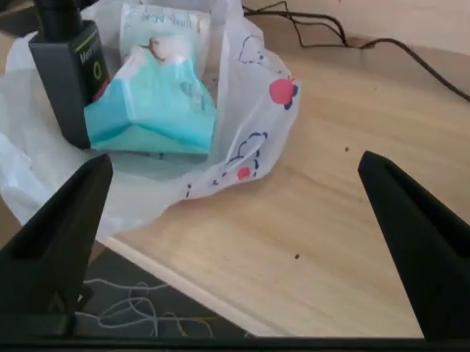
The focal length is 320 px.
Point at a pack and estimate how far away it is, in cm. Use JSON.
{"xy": [157, 103], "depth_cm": 23.7}
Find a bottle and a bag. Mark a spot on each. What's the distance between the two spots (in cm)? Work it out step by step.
Bottle: at (71, 72), depth ~ 23.3 cm
Bag: at (226, 147), depth ~ 24.2 cm
Difference across the image ~ 12.5 cm
Depth difference = 24.2 - 23.3 = 0.9 cm
Straight-line distance = sqrt(difference across the image**2 + depth difference**2) = sqrt(12.5**2 + 0.9**2) = 12.5 cm
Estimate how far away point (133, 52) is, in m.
0.263
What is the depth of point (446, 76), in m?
0.389
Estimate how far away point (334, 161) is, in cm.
28.0
